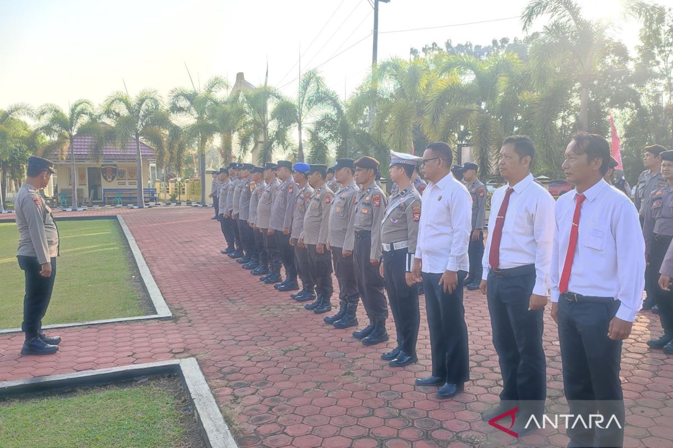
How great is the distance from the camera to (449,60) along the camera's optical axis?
1628cm

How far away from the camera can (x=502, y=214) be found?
10.9 ft

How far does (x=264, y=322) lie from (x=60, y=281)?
429 cm

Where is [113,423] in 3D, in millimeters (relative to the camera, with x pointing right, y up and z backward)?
(-1555, -1387, -3504)

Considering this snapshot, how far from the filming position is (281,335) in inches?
213

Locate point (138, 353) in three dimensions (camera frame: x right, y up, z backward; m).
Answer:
(-1.91, -1.25, -4.85)

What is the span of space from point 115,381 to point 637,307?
3863mm

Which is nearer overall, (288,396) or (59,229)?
(288,396)

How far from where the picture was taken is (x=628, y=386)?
13.0ft

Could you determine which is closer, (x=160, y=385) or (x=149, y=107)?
(x=160, y=385)

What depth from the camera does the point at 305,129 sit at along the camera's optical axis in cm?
2084

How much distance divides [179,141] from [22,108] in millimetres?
7334

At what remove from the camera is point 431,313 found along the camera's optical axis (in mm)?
3934

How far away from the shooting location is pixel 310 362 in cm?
460

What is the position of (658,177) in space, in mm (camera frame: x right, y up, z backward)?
(3738, 543, -5844)

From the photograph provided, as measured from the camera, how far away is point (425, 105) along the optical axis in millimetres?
17703

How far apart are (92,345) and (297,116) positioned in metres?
17.0

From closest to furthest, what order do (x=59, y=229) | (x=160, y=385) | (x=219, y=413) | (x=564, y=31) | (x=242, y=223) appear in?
(x=219, y=413) → (x=160, y=385) → (x=242, y=223) → (x=564, y=31) → (x=59, y=229)

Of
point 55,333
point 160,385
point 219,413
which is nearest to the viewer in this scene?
point 219,413

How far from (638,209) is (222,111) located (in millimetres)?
20013

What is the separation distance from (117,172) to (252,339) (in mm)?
26891

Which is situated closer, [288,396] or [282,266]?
[288,396]

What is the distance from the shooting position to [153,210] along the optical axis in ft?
78.3
